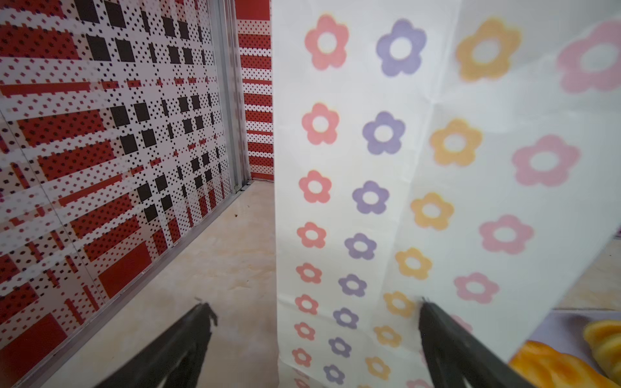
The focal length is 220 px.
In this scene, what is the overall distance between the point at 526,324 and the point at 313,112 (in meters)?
0.11

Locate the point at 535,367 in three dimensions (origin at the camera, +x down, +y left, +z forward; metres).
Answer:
(0.139, -0.186, 0.184)

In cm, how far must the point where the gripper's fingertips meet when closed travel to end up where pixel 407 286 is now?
4.4

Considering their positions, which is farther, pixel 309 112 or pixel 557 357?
pixel 557 357

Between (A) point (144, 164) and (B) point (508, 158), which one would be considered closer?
(B) point (508, 158)

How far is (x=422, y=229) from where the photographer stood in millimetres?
86

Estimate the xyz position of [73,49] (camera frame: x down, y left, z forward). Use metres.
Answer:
(-0.136, 0.248, 0.223)

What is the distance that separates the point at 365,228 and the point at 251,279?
230 millimetres

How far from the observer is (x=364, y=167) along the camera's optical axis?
8.4 cm

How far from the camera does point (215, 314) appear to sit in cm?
23.8

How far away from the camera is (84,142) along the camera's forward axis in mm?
243

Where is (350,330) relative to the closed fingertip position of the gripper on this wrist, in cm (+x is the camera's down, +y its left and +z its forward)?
(2.2, -2.0, 2.8)

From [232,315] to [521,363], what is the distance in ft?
0.89

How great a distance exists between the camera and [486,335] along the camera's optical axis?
9.3 cm

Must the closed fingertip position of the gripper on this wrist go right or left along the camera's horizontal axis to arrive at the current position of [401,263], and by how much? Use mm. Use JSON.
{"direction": "right", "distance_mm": 38}

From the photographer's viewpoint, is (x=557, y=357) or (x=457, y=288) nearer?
(x=457, y=288)

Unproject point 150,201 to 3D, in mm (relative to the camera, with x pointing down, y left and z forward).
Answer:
(14, 253, 335)

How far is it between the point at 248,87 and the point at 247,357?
45.4 centimetres

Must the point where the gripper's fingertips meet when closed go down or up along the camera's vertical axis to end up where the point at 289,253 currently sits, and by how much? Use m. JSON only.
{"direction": "up", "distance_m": 0.021}

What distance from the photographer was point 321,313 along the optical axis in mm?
124

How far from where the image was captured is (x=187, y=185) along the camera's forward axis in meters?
0.41

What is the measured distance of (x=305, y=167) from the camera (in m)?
0.09

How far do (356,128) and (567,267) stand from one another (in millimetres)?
84

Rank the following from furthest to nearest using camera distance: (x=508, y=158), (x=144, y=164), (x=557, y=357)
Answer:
(x=144, y=164) → (x=557, y=357) → (x=508, y=158)

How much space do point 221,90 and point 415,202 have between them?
0.48m

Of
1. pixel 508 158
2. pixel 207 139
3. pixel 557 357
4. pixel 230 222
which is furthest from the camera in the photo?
pixel 207 139

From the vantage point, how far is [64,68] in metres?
0.22
